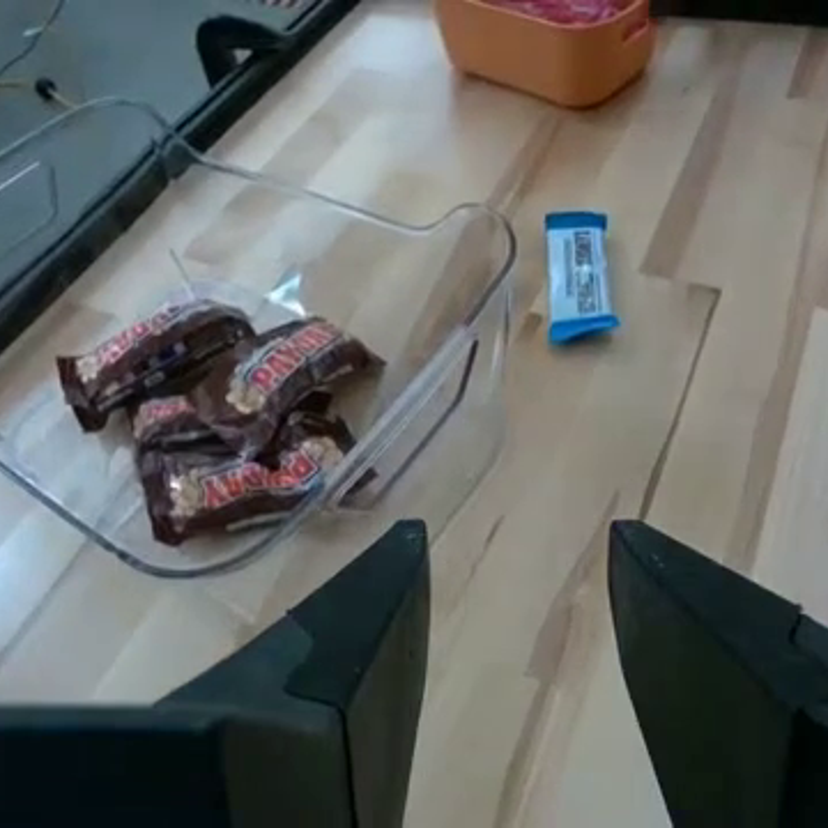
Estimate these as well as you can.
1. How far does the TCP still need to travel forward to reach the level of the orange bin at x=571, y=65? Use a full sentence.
The approach-axis offset between the TCP and the orange bin at x=571, y=65 is 16.4in.
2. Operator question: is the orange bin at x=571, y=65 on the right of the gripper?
yes
